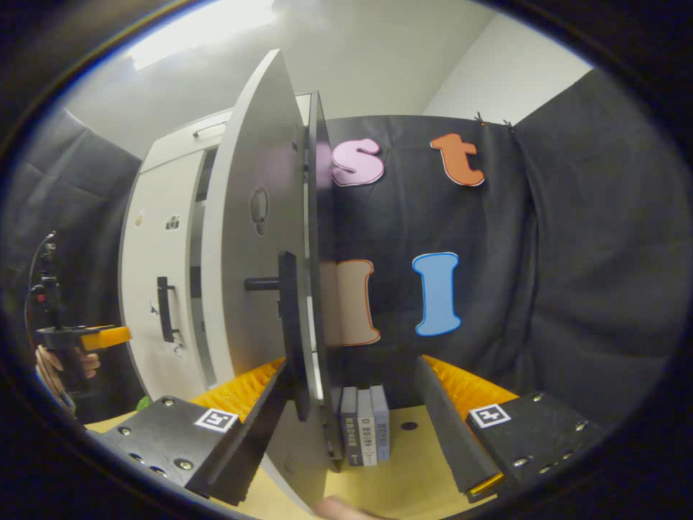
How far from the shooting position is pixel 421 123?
0.705 m

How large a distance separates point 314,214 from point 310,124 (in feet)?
0.737

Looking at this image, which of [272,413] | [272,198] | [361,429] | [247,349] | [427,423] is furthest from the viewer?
[427,423]

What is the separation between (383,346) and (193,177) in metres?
0.733

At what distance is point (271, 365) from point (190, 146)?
54.6 centimetres

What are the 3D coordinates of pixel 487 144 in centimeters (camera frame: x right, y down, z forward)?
(53.6, -51.1, 65.9)

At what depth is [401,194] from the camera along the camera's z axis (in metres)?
0.685

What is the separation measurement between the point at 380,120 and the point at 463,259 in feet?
2.129

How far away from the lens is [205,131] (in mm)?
392

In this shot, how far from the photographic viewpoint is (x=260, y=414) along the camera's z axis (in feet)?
0.254

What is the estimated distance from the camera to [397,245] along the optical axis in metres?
0.677

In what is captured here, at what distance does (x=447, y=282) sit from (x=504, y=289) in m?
0.221

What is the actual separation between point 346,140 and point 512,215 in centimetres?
65.1

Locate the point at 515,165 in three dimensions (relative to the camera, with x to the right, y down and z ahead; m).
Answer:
(0.639, -0.415, 0.634)

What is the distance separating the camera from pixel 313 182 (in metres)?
0.363

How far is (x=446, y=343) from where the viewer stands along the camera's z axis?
0.663 metres

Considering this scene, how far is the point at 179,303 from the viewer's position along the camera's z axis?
1.071 ft

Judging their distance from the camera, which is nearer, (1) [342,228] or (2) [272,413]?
(2) [272,413]

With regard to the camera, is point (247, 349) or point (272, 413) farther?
point (247, 349)

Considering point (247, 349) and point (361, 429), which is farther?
point (361, 429)

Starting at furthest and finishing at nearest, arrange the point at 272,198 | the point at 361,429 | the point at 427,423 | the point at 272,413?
the point at 427,423 → the point at 361,429 → the point at 272,198 → the point at 272,413

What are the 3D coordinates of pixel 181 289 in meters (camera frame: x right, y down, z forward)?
(-0.294, 0.058, 0.332)

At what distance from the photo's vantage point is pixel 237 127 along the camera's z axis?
131mm
